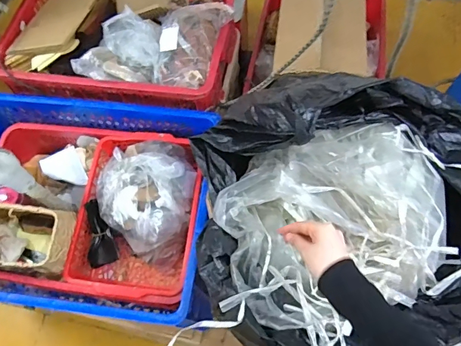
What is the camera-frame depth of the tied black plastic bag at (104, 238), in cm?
105.1
